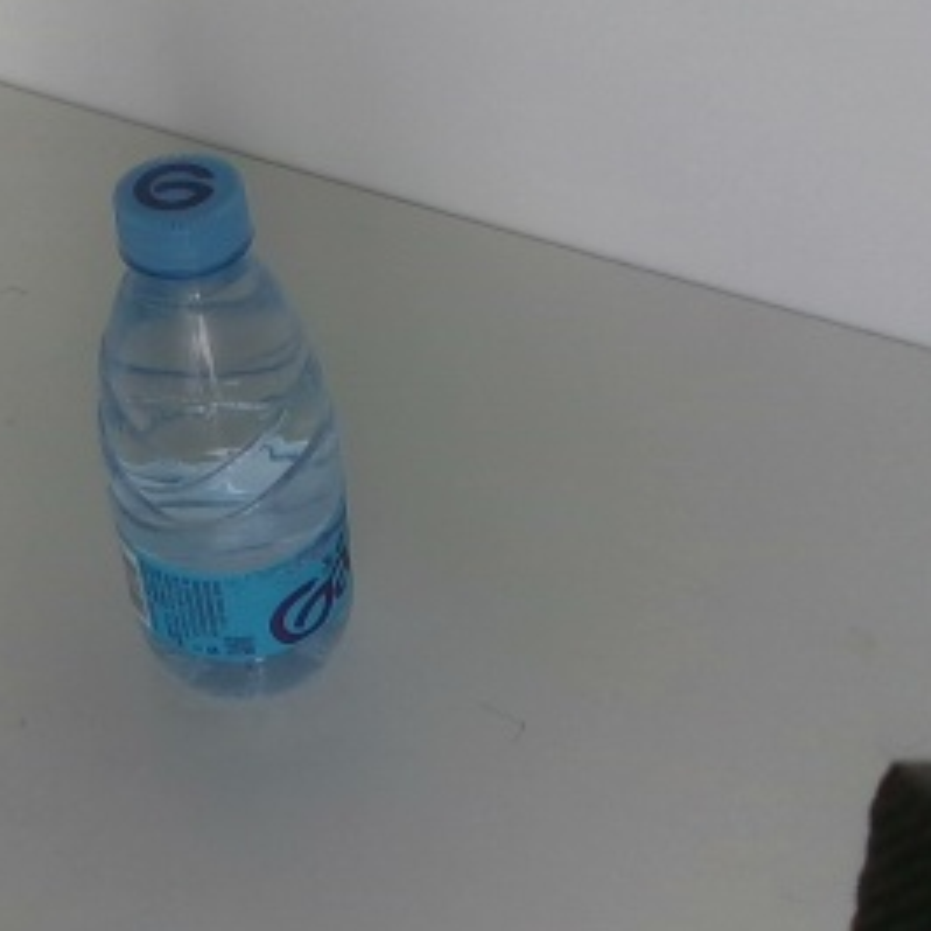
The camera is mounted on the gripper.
Question: If an object sitting exactly at the photo's centre swapped places with the blue ribbed cap seen at column 180, row 197, which way would that object move, right or left?
Answer: left

Question: If held right in front of the wrist camera, which would block less of the view, the blue ribbed cap seen at column 180, row 197 or the bottle seen at column 218, row 428?
Answer: the blue ribbed cap

Question: Which half of a mirrored copy of this photo contains the bottle seen at column 218, row 428, left or right?
Answer: right

Question: With the blue ribbed cap seen at column 180, row 197 in the right hand and the bottle seen at column 218, row 428 in the left, each pinched across its width, which hand has the larger gap between its fingers, left arm or right arm?
Answer: left arm

